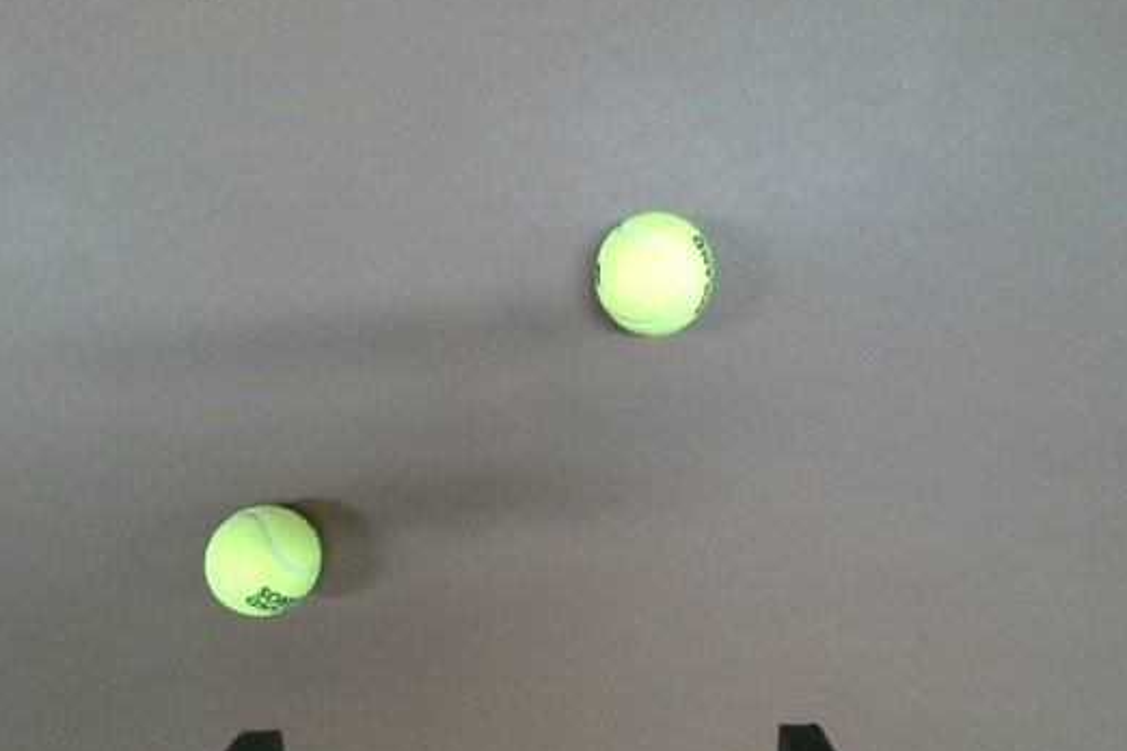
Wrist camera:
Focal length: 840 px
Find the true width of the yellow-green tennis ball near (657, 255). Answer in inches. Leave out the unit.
2.5
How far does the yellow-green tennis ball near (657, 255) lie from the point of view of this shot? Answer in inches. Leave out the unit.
17.5
